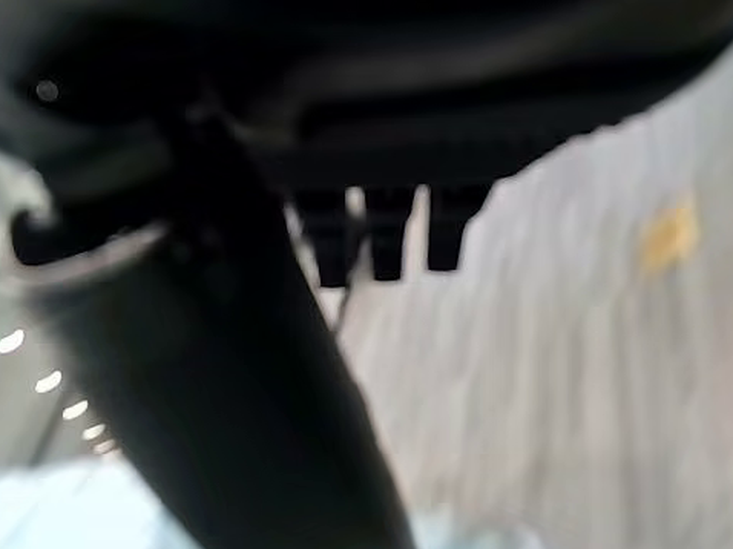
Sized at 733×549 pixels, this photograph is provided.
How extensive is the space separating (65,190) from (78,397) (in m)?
0.028

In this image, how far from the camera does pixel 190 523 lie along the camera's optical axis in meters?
0.073

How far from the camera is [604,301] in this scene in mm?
1015

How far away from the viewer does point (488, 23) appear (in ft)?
0.141

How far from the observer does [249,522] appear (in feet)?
0.237

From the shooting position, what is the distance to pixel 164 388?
0.207 ft

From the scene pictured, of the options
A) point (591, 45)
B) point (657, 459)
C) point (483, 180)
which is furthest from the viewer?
point (657, 459)

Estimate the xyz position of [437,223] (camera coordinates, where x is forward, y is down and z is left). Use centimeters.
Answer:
(14.1, -1.5, -2.2)

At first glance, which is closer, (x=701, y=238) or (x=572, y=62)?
(x=572, y=62)

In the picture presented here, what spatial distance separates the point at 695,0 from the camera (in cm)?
4.1

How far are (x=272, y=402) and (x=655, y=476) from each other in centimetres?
92.3

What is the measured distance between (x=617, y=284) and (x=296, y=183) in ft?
3.549

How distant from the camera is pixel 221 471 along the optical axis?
0.068 m

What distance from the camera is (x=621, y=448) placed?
0.851 metres

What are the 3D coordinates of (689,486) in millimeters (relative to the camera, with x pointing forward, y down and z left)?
(701, 336, -511)

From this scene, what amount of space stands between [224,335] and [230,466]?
0.069 feet

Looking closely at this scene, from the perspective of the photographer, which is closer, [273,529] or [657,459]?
[273,529]

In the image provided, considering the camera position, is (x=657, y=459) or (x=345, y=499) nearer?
(x=345, y=499)

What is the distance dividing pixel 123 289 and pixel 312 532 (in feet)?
0.161

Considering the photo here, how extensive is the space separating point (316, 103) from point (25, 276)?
0.137 feet

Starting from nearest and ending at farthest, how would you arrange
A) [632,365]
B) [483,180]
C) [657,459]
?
[483,180] → [657,459] → [632,365]

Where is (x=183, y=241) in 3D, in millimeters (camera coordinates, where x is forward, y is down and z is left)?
(61, -4, 24)

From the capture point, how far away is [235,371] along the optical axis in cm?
6.4
